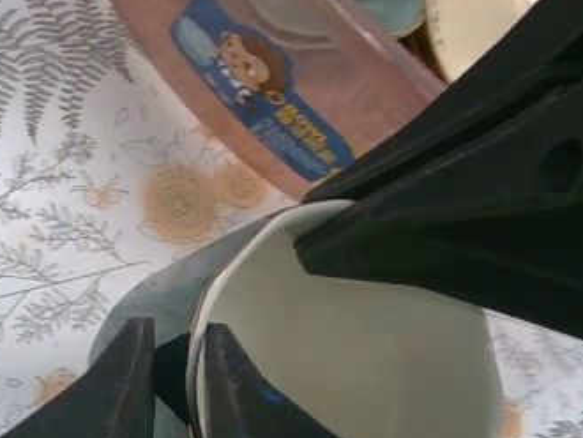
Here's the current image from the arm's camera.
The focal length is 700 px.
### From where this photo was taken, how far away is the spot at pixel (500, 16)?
518 millimetres

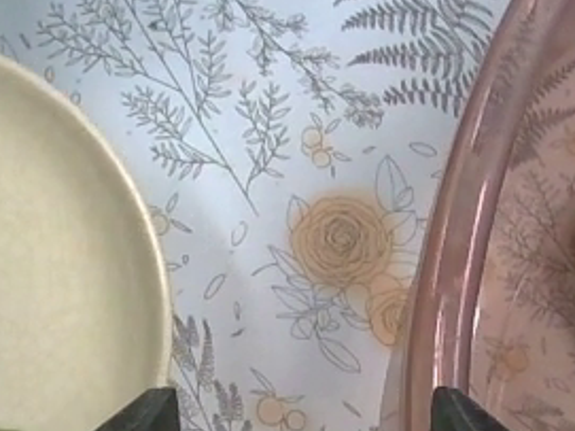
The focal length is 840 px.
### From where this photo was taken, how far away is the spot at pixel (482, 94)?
202 millimetres

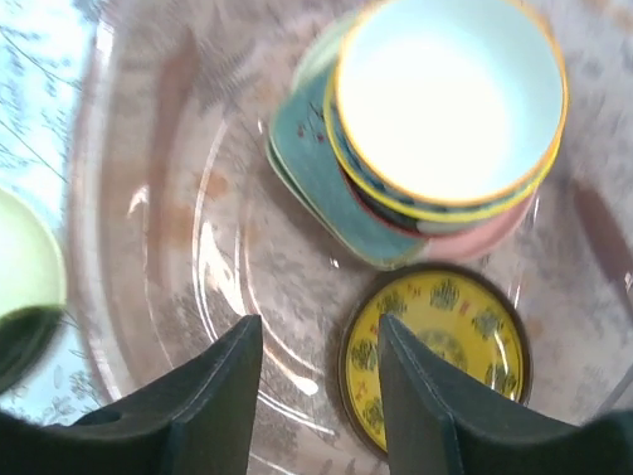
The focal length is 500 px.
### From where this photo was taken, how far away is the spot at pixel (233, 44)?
384 millimetres

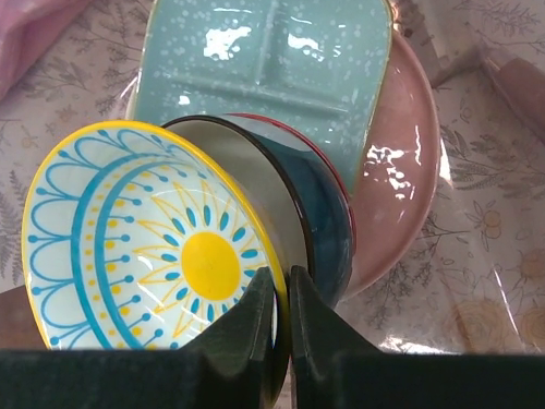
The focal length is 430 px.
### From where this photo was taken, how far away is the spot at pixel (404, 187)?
263 millimetres

